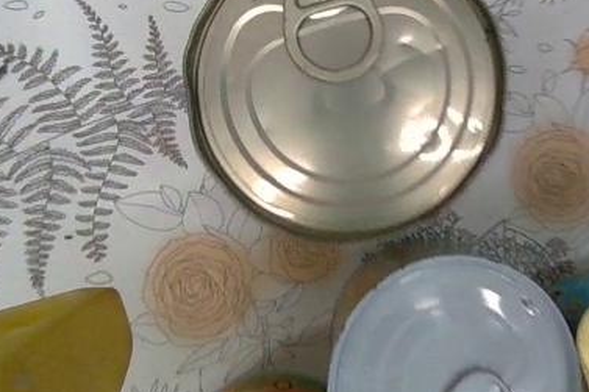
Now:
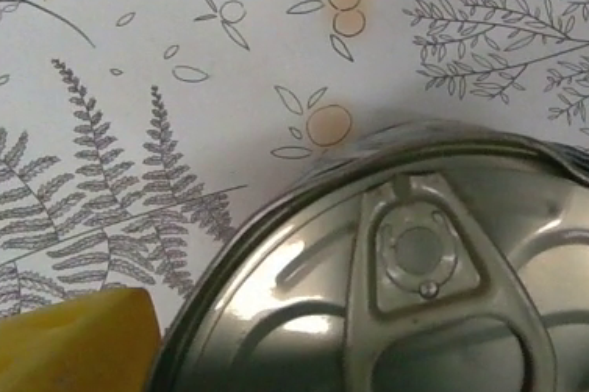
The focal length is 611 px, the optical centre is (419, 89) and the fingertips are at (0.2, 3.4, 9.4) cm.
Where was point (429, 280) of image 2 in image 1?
out of view
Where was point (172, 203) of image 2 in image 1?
[164, 96]
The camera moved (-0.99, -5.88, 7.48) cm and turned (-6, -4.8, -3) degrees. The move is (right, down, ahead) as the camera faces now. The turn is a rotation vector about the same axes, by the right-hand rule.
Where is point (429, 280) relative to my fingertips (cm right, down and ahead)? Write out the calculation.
Match in image 1: out of view, so can't triangulate
Estimated depth ~ 6.5 cm
Right of the camera = (x - centre x) * depth / focal length = (429 - 419) * 6.5 / 611 = 0.1 cm
Down from the camera = (y - centre y) * depth / focal length = (280 - 89) * 6.5 / 611 = 2.0 cm
Offset = (right, down, depth) - fingertips = (0.1, 2.0, 6.5) - (0.2, 3.4, 9.4) = (-0.1, -1.4, -2.9) cm
Would closing now pinch that exact spot? no
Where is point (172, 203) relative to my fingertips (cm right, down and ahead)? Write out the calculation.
Match in image 1: (164, 96)
Lens distortion: small
With the camera's turn undone = (164, 96) rotated by (6, 4.8, 3) degrees = (223, 21)
Parallax in y = 21 - 203 = -182 px
Pixels from centre = 21 - 89 = -68 px
Depth = (focal length * move down - pixels from centre * move ahead) / parallax = (611 * (-5.88) - (-68) * 7.48) / (-182) = (-3592.68 - (-508.64)) / (-182) = -3084.04 / (-182) = 16.9 cm
Right of the camera = (x - centre x) * depth / focal length = (172 - 419) * 16.9 / 611 = -6.8 cm
Down from the camera = (y - centre y) * depth / focal length = (203 - 89) * 16.9 / 611 = 3.2 cm
Offset = (right, down, depth) - fingertips = (-6.8, 3.2, 16.9) - (0.2, 3.4, 9.4) = (-7.0, -0.2, 7.5) cm
Would closing now pinch that exact spot? no
